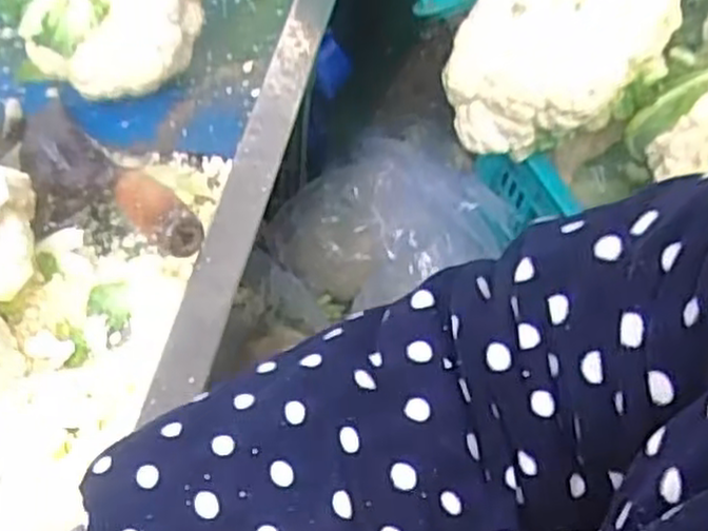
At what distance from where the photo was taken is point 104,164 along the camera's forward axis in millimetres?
580

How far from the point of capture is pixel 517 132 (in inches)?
30.39

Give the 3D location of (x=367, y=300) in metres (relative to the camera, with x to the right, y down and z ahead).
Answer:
(0.010, 0.045, 0.921)

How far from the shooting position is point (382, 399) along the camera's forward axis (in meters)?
0.293

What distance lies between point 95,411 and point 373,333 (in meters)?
0.213

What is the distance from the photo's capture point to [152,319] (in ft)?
1.707

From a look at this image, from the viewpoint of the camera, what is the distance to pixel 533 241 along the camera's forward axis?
319 millimetres

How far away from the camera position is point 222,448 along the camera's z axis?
0.914ft

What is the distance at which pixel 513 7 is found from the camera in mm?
745

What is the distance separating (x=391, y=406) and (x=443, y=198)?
1.737 ft

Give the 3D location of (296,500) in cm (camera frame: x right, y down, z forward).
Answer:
(-2.0, 8.4, 27.0)

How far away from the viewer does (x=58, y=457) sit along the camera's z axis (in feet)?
1.382

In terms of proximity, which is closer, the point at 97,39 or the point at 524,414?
the point at 524,414

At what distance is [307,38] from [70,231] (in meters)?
0.260

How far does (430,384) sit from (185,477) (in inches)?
3.78

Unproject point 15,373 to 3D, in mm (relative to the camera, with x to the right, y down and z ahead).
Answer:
(-211, 65, 454)

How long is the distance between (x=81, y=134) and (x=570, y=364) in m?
0.484

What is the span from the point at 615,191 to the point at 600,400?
2.005 feet

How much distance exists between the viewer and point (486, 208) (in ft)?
2.461
